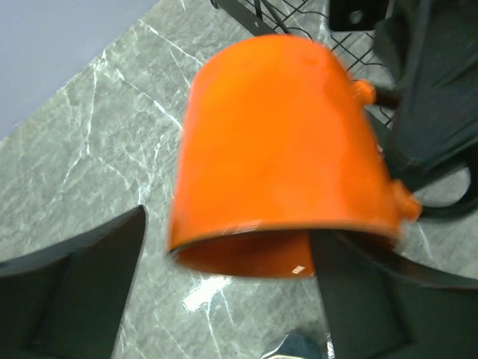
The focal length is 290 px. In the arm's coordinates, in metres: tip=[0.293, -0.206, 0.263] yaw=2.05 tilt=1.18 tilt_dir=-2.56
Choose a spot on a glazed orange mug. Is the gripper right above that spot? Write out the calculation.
Glazed orange mug: at (281, 161)
Spot straight below the gripper: (226, 216)
Error right in the image ≈ 0.033 m
Error up in the image ≈ 0.007 m
Image right, in the arm's axes = (cos(yaw), sin(yaw)) = (cos(2.05), sin(2.05)) = (-0.461, 0.887)
Image up, in the arm's axes = (-sin(yaw), cos(yaw)) = (-0.887, -0.461)
Move = error right × image right + error up × image up = 0.033 × (-0.461, 0.887) + 0.007 × (-0.887, -0.461) = (-0.021, 0.026) m
New position = tip + move = (0.293, -0.206) + (-0.021, 0.026) = (0.272, -0.180) m
Length of the move = √((-0.021)² + 0.026²) = 0.033 m
Lined up (within 0.02 m)? 0.033 ≥ 0.02, so no
